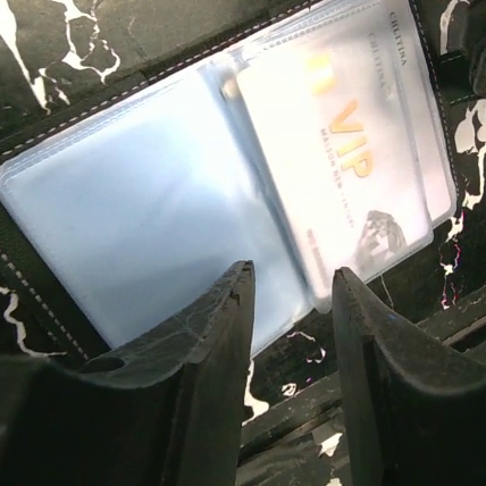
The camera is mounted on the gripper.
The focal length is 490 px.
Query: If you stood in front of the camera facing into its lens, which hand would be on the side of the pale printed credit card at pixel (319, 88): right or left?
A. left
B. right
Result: A
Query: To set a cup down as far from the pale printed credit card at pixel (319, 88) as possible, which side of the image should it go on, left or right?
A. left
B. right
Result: A
